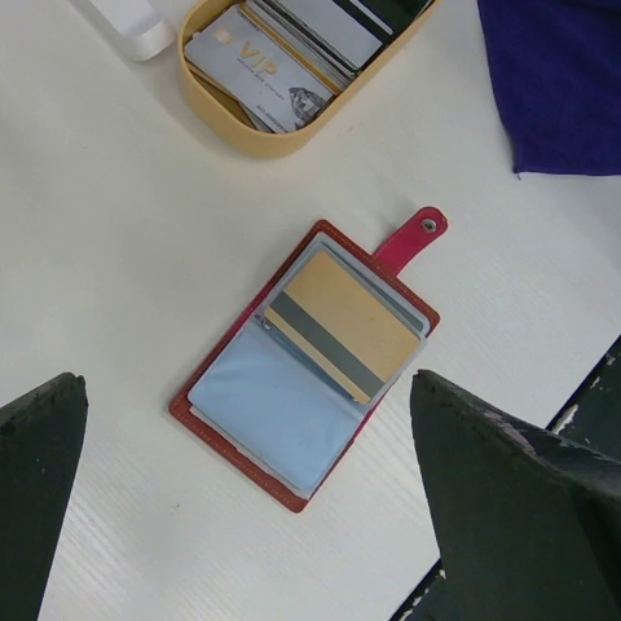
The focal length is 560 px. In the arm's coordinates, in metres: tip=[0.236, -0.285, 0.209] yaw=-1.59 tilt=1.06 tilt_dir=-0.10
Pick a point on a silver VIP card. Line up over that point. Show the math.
Silver VIP card: at (230, 51)
Going straight down, the gripper lands at: (208, 396)
Offset right in the picture: about 0.012 m
Offset up in the picture: about 0.211 m
Picture right, in the arm's axes = (cos(yaw), sin(yaw)) = (cos(-1.59), sin(-1.59)) = (-0.019, -1.000)
Picture up, in the arm's axes = (-sin(yaw), cos(yaw)) = (1.000, -0.019)
Move = offset right * picture right + offset up * picture up = 0.012 * (-0.019, -1.000) + 0.211 * (1.000, -0.019) = (0.211, -0.016) m
New position = tip + move = (0.236, -0.285) + (0.211, -0.016) = (0.447, -0.301) m
Length of the move = sqrt(0.211^2 + (-0.016)^2) = 0.212 m
Already lined up (within 0.02 m)? 0.212 >= 0.02, so no
